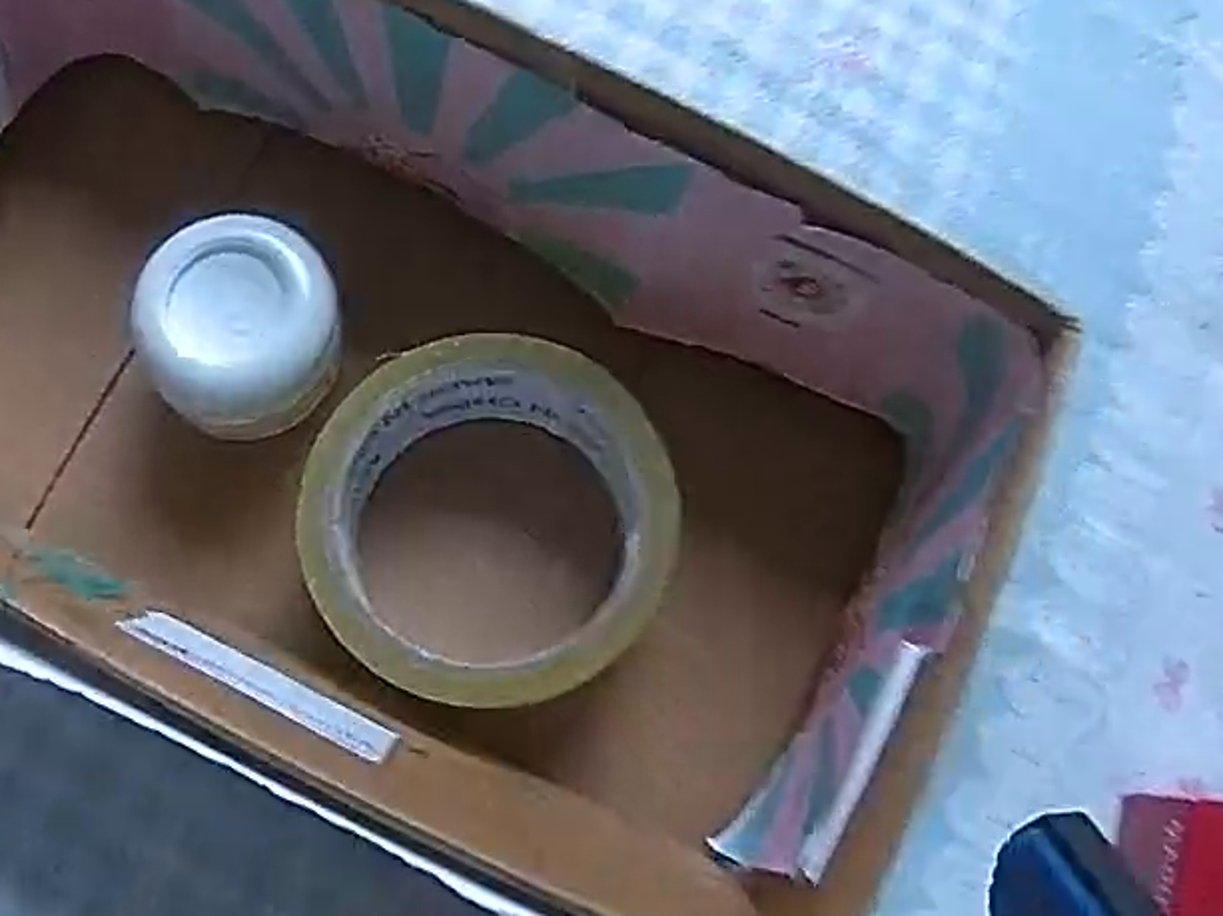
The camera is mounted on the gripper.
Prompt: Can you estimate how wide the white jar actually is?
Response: It's about 55mm across.

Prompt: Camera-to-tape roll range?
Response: I'd say 345mm.

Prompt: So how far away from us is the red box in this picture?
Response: Its depth is about 286mm.

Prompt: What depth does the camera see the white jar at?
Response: 310mm.

